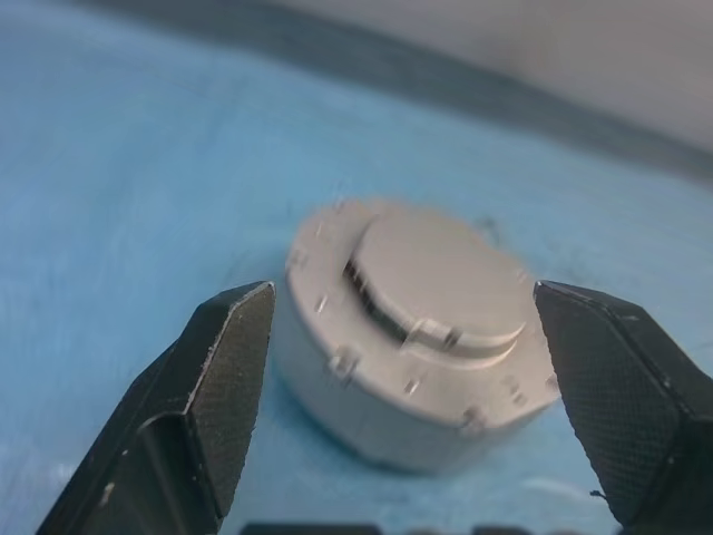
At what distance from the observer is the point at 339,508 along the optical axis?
135 millimetres

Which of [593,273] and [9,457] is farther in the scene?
[593,273]

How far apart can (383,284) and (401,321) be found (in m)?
0.012

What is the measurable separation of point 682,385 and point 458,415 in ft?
0.218

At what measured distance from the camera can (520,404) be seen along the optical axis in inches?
5.06

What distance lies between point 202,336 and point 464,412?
0.080 metres

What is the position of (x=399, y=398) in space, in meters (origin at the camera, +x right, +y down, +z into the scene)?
(0.011, 0.035, 0.120)

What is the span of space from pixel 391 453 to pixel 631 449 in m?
0.084

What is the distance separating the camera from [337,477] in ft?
0.463

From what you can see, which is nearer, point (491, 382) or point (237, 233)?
point (491, 382)

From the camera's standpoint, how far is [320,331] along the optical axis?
0.412 ft

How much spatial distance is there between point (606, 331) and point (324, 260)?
8.8cm

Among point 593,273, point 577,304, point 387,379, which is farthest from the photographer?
point 593,273

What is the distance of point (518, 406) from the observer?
128 millimetres

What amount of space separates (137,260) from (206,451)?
146mm

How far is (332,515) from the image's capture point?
13.3cm

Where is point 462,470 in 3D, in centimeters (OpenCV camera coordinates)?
(3.7, 7.2, 15.5)

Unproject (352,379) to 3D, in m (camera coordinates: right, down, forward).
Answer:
(-0.002, 0.031, 0.122)

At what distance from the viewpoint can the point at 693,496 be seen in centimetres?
6.0

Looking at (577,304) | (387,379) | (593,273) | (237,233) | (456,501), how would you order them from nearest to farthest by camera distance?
(577,304) < (387,379) < (456,501) < (237,233) < (593,273)

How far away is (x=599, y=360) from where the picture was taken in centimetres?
7.7

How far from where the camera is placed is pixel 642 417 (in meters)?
0.067
